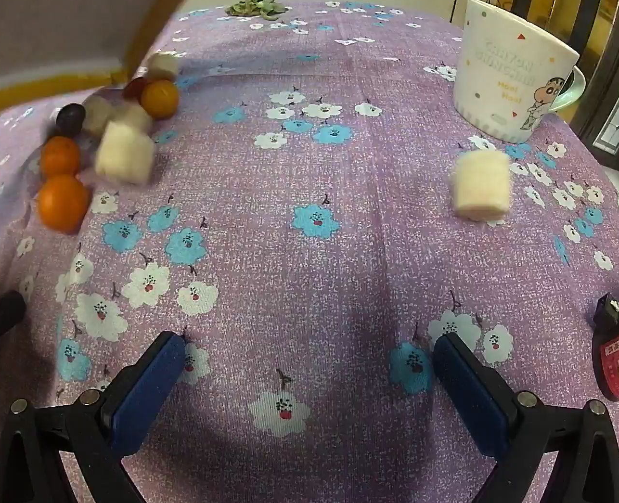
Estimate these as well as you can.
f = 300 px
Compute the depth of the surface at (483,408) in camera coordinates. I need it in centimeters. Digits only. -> 6.4
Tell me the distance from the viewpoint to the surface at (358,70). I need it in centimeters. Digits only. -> 24.2
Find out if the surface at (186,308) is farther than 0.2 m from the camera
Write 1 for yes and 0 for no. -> 0
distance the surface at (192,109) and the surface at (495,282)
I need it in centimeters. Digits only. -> 23.7
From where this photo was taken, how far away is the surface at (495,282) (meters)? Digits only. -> 0.125
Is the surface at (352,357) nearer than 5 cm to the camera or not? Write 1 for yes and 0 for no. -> 0
